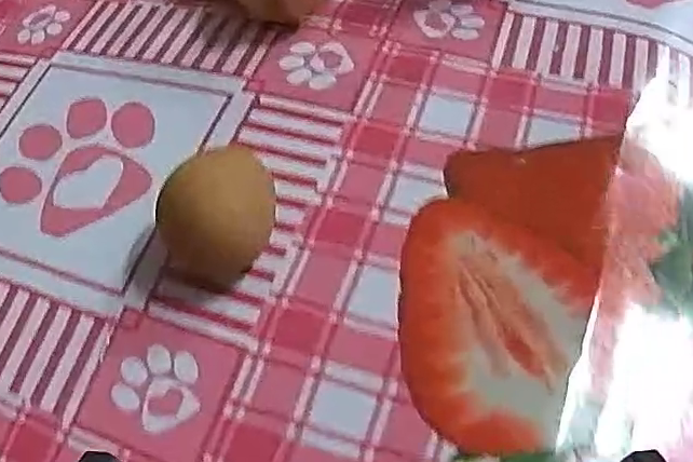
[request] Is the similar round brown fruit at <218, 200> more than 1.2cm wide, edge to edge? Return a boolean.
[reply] true
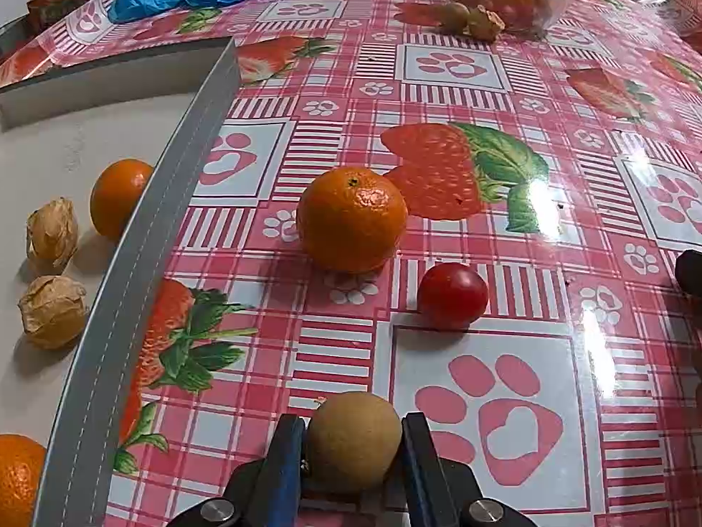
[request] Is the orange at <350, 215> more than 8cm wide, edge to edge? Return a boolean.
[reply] false
